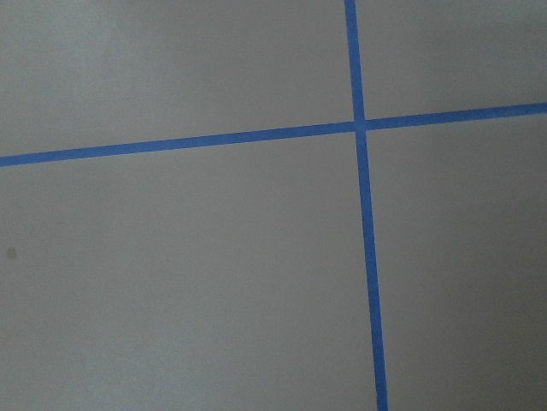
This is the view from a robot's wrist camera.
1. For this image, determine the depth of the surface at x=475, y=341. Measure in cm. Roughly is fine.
Measured from the camera, the surface at x=475, y=341 is 37 centimetres away.
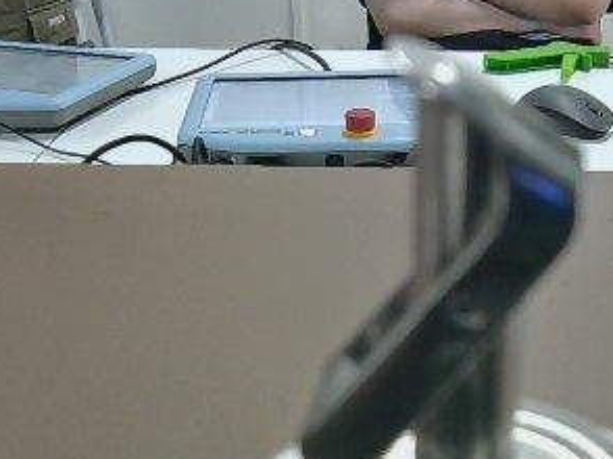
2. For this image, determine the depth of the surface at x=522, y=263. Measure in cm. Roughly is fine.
Measured from the camera, the surface at x=522, y=263 is 15 centimetres away.
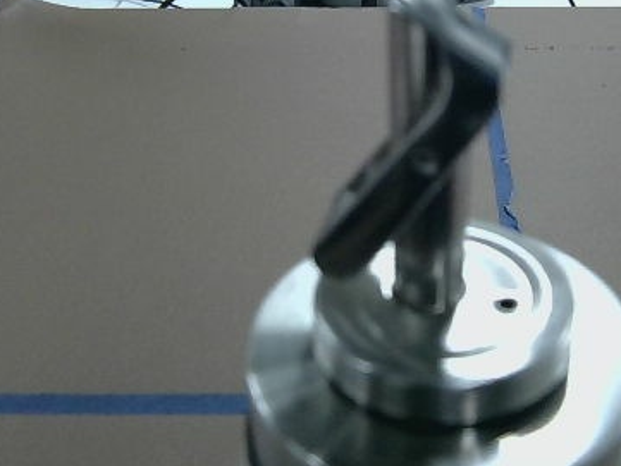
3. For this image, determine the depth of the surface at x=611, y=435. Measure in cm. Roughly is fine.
Measured from the camera, the surface at x=611, y=435 is 9 centimetres away.
